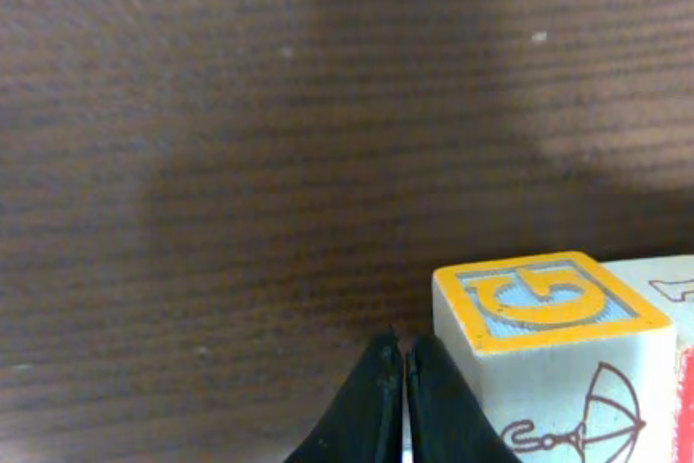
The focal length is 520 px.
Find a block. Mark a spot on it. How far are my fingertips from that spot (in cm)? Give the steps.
Where the fingertips would meet: at (403, 360), depth ≈ 9.5 cm
Block: at (560, 342), depth ≈ 7.6 cm
Forward = object depth - fingertip depth = 7.6 - 9.5 = -1.9 cm
Right of the fingertips ≈ 2.3 cm
Down from the fingertips ≈ -0.9 cm
Straight-line distance = √(forward² + right² + down²) = √((-1.9)² + 2.3² + (-0.9)²) = 3.1 cm
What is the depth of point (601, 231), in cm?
10.9
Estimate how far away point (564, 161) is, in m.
0.107
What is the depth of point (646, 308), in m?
0.084
